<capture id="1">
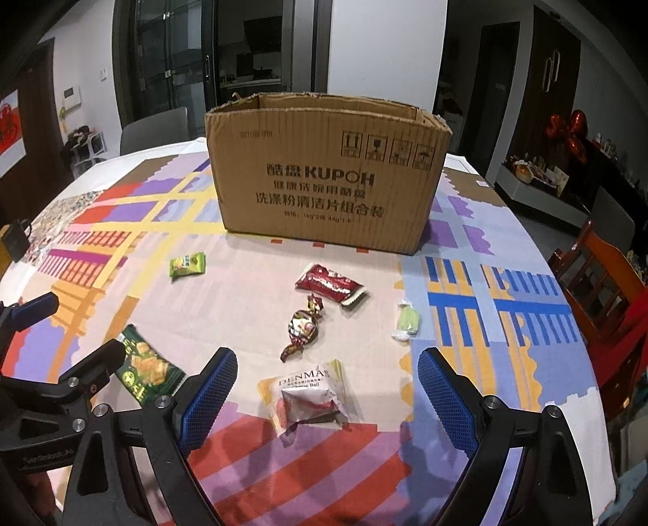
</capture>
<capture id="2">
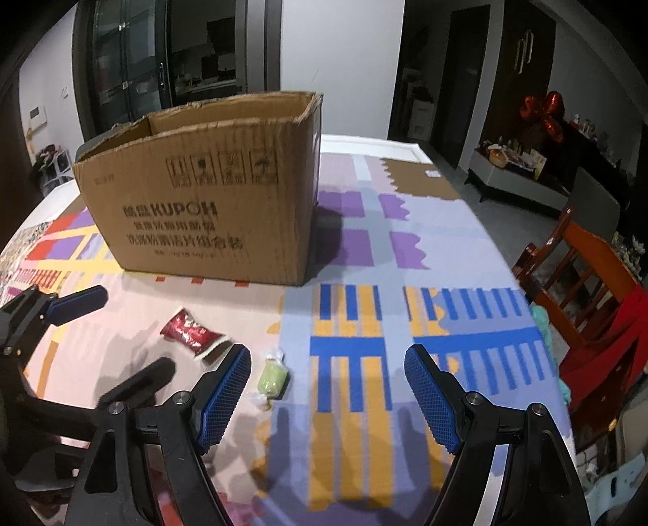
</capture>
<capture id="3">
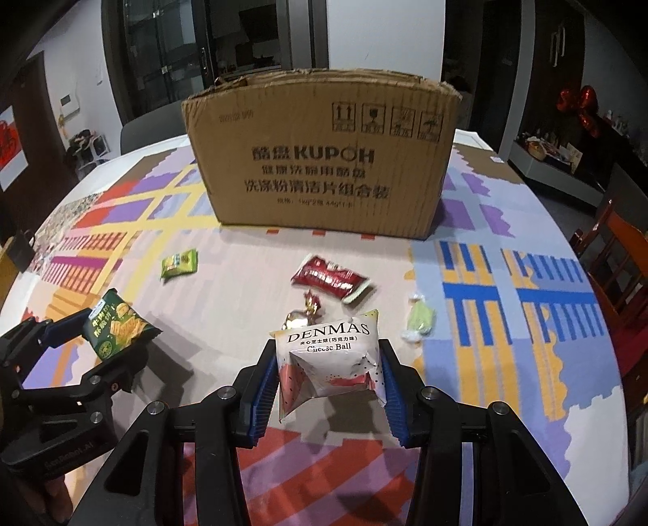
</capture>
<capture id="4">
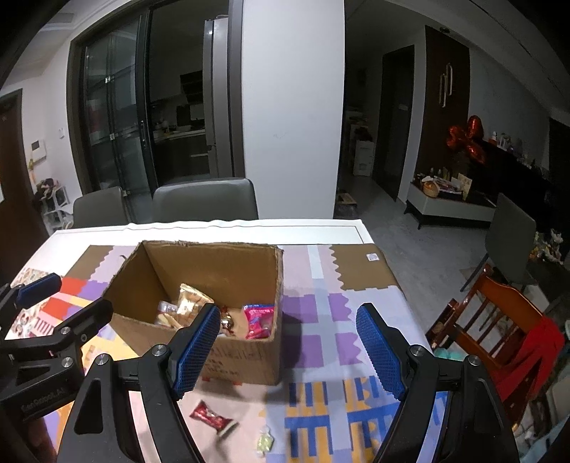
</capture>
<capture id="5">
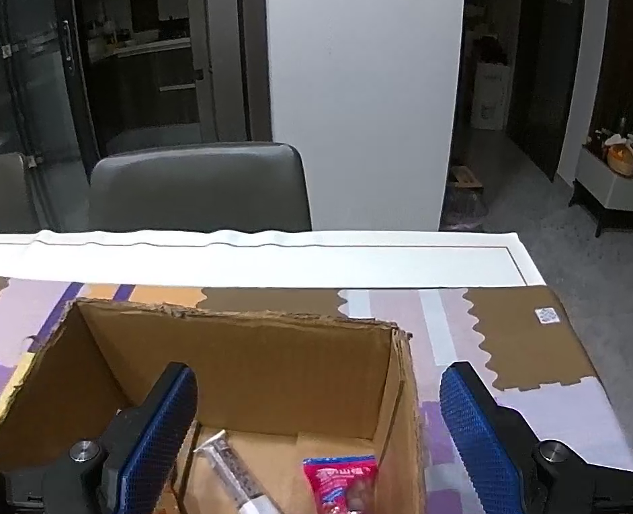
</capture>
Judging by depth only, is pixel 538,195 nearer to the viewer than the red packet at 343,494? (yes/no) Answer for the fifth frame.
No.
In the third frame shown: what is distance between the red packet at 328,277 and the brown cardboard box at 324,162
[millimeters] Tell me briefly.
My estimate is 95 mm.
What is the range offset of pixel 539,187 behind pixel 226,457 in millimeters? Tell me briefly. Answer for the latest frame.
Around 2082 mm, I think.
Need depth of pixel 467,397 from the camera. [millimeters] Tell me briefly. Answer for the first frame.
Close to 70 mm.
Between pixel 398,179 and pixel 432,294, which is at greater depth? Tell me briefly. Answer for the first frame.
Pixel 432,294 is more distant.
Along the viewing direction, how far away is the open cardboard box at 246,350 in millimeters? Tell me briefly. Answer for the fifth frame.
272 mm, roughly.
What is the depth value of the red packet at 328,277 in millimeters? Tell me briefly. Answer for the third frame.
198 mm, roughly.
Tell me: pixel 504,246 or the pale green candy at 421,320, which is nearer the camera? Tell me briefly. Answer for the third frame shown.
Going with the pale green candy at 421,320.
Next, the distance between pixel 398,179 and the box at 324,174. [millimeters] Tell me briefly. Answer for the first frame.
It comes to 69 mm.
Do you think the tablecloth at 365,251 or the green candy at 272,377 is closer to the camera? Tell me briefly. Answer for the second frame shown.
The green candy, I think.
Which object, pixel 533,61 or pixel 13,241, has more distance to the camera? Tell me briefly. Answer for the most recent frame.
Pixel 533,61, by depth.
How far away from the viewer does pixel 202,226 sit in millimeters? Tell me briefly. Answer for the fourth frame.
The camera is 641 mm from pixel 202,226.
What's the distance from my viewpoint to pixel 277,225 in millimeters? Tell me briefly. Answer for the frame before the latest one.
647 mm, roughly.
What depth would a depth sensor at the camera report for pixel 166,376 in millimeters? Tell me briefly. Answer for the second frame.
Pixel 166,376 sits about 109 mm away.
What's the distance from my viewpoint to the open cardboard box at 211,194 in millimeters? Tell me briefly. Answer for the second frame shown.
Roughly 155 mm.
